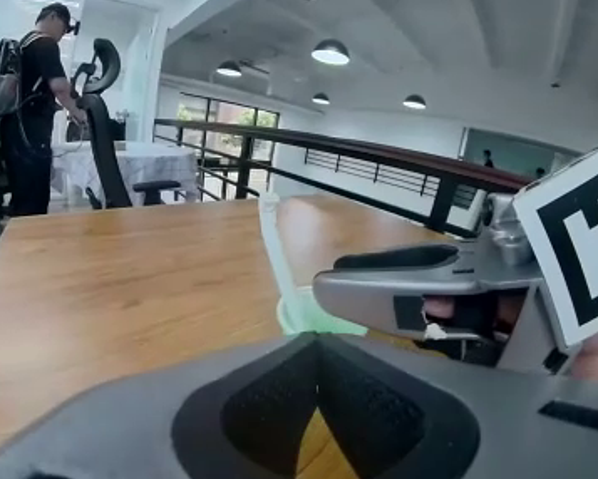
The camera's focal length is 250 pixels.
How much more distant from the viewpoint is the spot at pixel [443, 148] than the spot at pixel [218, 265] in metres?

5.27 m

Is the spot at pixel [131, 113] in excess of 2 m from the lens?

yes

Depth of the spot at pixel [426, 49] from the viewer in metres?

4.30 m

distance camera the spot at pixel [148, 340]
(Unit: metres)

0.22 m

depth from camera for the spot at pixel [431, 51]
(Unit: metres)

4.29 m

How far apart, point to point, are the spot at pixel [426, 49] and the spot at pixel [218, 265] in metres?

6.49 m

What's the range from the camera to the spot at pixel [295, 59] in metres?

5.47 m

